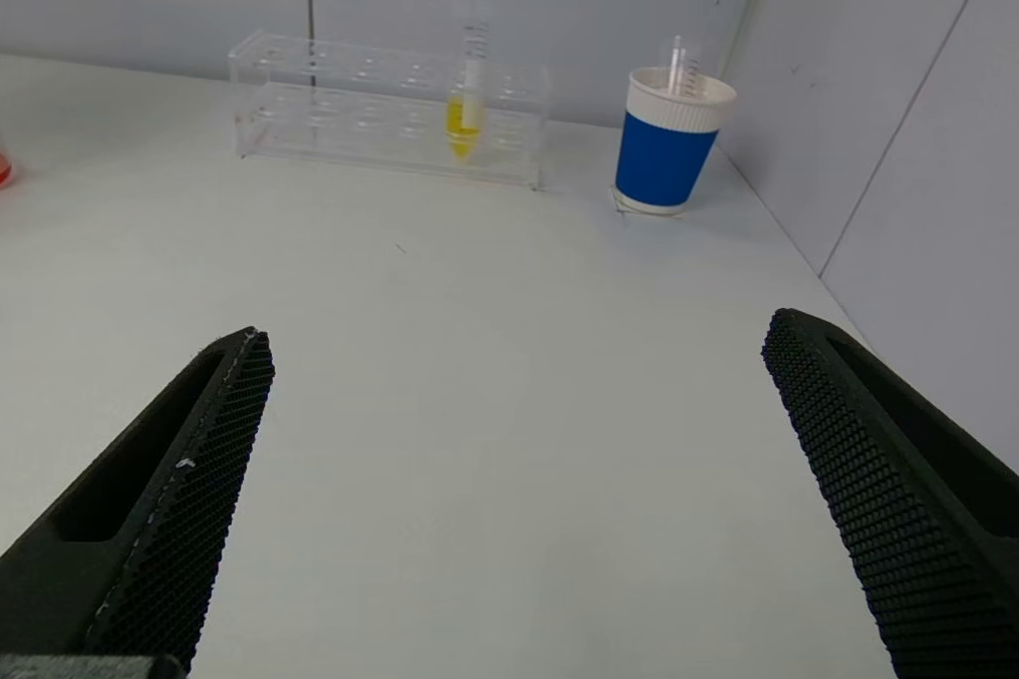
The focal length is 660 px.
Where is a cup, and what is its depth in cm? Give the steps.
Position in the image: (674, 121)
Opposite edges: (664, 213), (681, 95)
Size in the image = √((681 − 664)² + (213 − 95)²) = 119 px
Real size ≈ 8.8 cm
Depth = focal length × real size / size in the image = 660 × 8.8 / 119 = 48.8 cm
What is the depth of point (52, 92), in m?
0.564
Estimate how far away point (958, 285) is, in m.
0.334
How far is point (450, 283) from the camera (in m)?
0.397
